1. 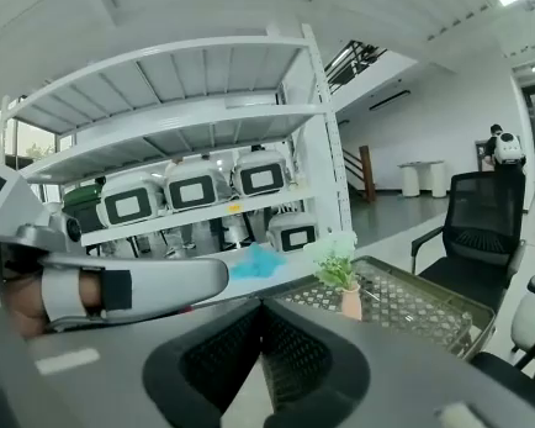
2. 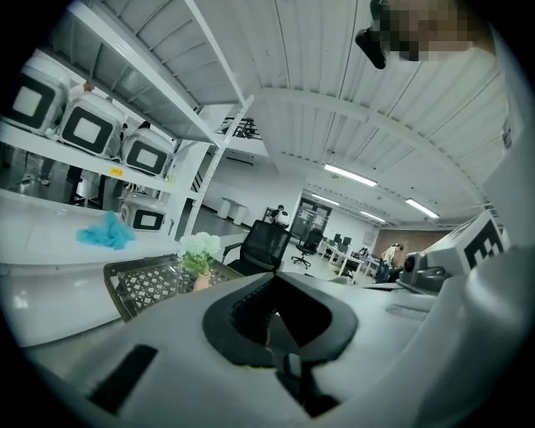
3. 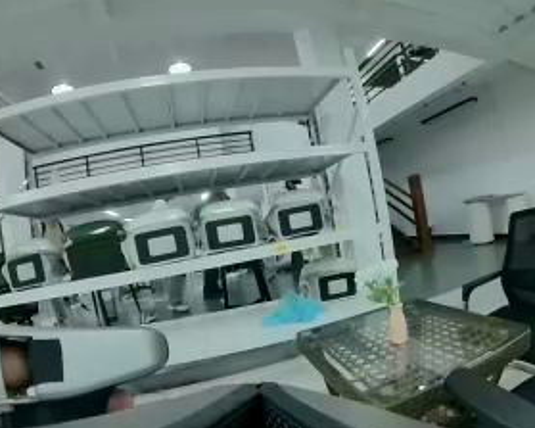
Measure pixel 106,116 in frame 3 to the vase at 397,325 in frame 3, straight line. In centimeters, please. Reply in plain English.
Going straight from pixel 106,116 in frame 3 to the vase at 397,325 in frame 3 covers 170.1 cm.
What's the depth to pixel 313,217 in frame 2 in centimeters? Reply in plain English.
Pixel 313,217 in frame 2 has a depth from the camera of 491.5 cm.
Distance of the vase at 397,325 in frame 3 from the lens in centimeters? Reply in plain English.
As far as I can tell, the vase at 397,325 in frame 3 is 87.0 cm from the camera.
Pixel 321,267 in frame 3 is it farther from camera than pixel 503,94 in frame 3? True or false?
False.
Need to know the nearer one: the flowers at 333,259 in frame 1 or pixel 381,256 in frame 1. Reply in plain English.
Looking at the flowers at 333,259 in frame 1 and pixel 381,256 in frame 1, what sits nearer the lens is the flowers at 333,259 in frame 1.
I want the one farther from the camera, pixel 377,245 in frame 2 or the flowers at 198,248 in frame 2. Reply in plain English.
Comparing the flowers at 198,248 in frame 2 and pixel 377,245 in frame 2, the more distant object is pixel 377,245 in frame 2.
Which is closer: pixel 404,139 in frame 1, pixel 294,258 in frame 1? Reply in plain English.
When pixel 404,139 in frame 1 and pixel 294,258 in frame 1 are compared by distance to the camera, the closer is pixel 294,258 in frame 1.
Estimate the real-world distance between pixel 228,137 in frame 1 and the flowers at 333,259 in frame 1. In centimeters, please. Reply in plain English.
The Euclidean distance from pixel 228,137 in frame 1 to the flowers at 333,259 in frame 1 measures 106.5 cm.
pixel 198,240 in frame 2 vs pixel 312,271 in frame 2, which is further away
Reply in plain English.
For pixel 198,240 in frame 2 versus pixel 312,271 in frame 2, the deeper object is pixel 312,271 in frame 2.
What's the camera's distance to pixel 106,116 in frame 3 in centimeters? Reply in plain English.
The picture puts pixel 106,116 in frame 3 at a depth of 145.4 cm.
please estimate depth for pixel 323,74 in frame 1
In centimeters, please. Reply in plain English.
The distance between the camera and pixel 323,74 in frame 1 comes out to 87.0 cm.
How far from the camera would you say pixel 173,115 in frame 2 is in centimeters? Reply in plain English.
Relative to the camera, pixel 173,115 in frame 2 sits at a depth of 57.9 cm.
